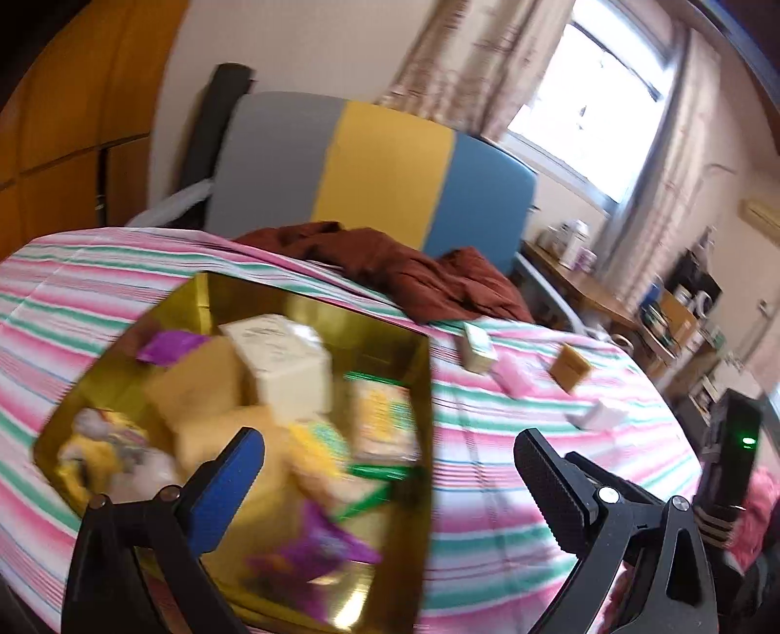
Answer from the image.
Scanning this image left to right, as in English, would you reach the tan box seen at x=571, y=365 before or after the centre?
after
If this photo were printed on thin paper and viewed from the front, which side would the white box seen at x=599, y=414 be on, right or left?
right
